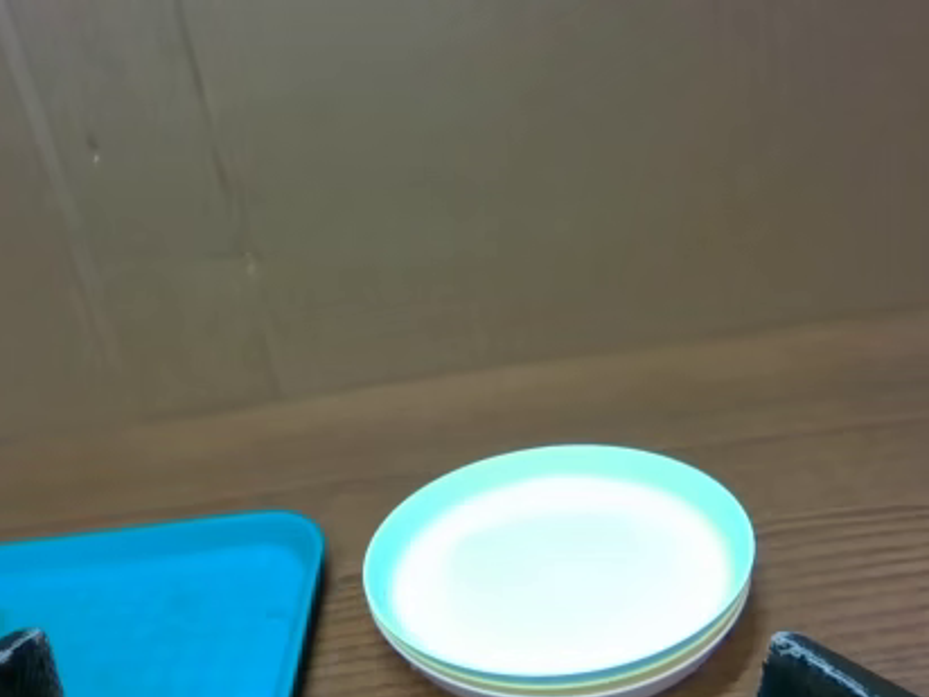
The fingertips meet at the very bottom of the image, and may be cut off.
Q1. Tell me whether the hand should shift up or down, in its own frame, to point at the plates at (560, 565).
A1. The gripper should go down.

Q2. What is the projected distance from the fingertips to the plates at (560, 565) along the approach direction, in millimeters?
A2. Something like 232 millimeters.

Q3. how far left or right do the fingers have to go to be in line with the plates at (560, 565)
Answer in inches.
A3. Maybe 3.1 inches right.

